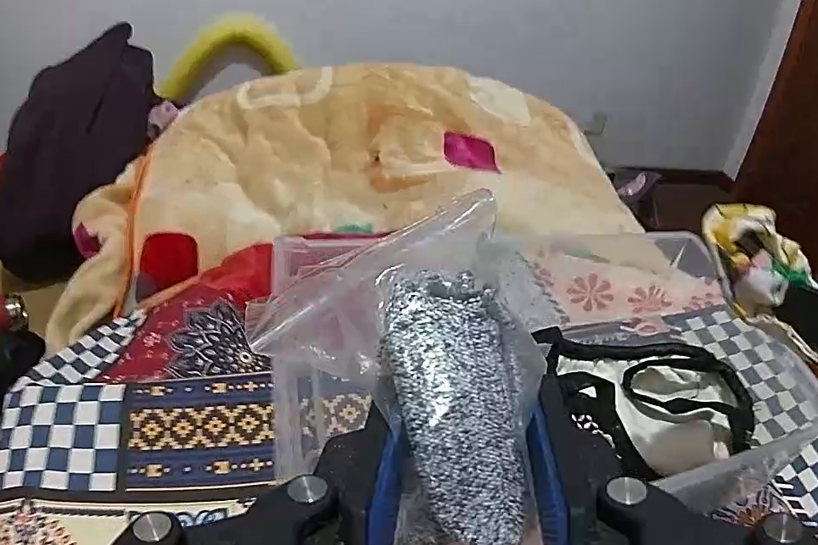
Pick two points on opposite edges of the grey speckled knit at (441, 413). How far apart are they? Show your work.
True size: about 2.3 cm
Edge pixels: (402, 417), (515, 407)
Apparent size = sqrt((515 - 402)^2 + (417 - 407)^2) = 113 px
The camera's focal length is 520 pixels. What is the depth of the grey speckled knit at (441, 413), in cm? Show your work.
Distance = focal length * true size / apparent size = 520 * 2.3 / 113 = 10.6 cm
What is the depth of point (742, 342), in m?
0.273
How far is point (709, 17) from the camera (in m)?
1.754
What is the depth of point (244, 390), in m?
0.257
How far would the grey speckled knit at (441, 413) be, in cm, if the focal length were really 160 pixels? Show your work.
Distance = focal length * true size / apparent size = 160 * 2.3 / 113 = 3.3 cm
